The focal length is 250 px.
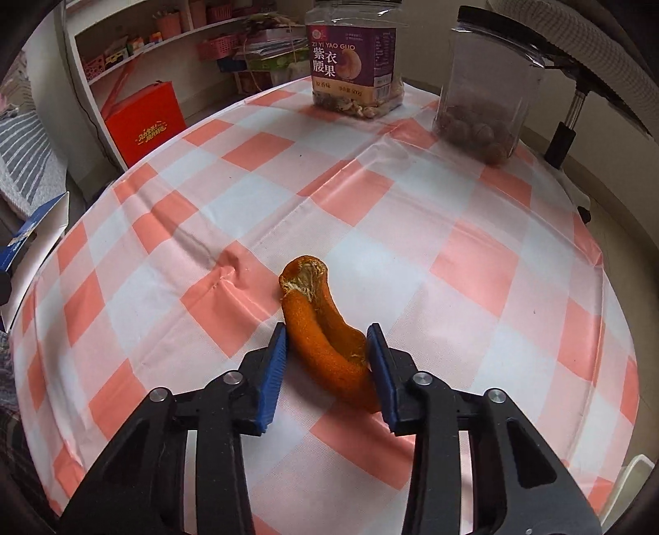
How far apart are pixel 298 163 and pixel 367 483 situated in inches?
9.10

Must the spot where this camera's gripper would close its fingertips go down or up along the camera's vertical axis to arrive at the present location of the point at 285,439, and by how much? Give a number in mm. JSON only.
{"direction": "down", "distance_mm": 45}

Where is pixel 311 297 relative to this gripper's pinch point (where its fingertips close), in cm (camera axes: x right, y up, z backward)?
(-1.0, 2.2, -0.2)

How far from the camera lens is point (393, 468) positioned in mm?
90

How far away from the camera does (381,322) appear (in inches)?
5.17

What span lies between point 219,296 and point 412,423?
124 millimetres

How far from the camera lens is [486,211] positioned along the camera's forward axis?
0.171 meters

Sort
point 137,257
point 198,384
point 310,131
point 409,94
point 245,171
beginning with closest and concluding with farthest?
point 198,384
point 137,257
point 245,171
point 310,131
point 409,94

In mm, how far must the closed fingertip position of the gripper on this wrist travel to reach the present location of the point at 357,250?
57

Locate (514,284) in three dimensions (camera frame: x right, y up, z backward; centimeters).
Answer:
(12.4, -1.0, -13.8)

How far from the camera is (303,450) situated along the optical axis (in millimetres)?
97

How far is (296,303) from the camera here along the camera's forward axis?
127 mm

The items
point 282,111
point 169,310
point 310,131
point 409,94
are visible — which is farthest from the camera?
point 409,94

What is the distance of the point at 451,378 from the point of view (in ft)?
0.368

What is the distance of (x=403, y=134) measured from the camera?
22.5cm

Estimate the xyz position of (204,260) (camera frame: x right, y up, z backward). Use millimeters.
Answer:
(-84, 6, -156)

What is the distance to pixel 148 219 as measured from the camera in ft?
0.604

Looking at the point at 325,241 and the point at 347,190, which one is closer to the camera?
the point at 325,241

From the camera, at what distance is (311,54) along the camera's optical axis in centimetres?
21.1

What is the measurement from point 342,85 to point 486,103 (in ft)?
0.508

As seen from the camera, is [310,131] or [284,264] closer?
[284,264]

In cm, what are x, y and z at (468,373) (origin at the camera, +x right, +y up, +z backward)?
(7.4, -5.6, -11.2)

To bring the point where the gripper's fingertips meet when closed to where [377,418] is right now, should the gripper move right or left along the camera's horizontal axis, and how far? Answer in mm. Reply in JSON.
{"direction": "right", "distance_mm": 22}

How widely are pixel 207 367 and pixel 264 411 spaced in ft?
0.227

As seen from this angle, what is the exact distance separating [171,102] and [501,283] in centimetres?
96.7

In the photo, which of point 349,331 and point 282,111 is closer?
point 349,331

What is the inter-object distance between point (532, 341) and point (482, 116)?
0.210 meters
